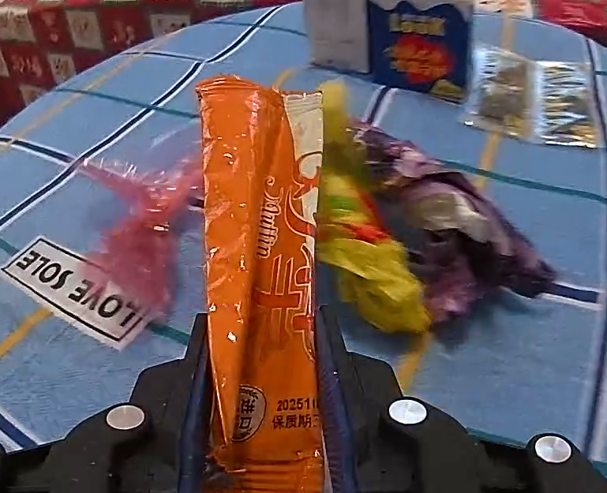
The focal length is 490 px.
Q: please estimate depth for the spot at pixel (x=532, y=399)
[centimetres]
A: 16.7 cm
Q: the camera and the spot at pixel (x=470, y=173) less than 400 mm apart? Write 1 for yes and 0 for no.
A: 1
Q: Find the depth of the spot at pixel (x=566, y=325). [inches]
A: 7.4 in
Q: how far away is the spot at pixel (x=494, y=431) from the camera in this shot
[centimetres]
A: 16.0 cm
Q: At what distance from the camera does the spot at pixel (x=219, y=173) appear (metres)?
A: 0.137 m
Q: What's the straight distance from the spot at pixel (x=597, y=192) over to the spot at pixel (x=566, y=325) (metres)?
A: 0.100 m
